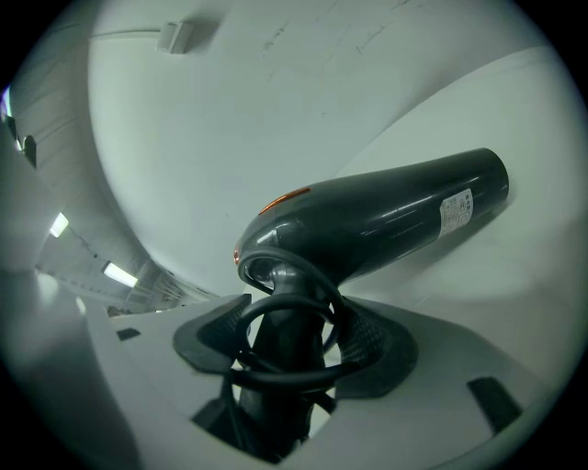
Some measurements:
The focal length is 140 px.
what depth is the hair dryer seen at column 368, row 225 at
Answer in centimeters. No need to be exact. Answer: About 9 centimeters from the camera.
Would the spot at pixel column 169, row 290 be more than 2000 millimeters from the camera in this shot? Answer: yes
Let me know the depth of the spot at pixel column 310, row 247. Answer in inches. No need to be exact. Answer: Depth: 4 inches.
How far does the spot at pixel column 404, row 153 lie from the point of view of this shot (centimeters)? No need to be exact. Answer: 18 centimeters.
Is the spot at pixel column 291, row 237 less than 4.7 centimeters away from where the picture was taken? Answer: no
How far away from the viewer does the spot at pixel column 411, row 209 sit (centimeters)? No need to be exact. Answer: The depth is 9 centimeters.
